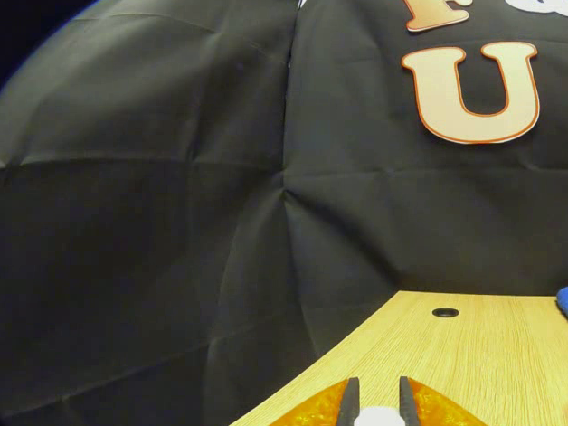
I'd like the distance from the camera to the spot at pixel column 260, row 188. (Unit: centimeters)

65.5

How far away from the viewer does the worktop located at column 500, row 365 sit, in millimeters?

246

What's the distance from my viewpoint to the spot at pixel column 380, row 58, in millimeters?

631

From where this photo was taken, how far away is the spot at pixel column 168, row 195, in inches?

19.0

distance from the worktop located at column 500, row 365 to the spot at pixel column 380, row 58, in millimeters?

798

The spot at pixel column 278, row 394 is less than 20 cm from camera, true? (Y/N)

N

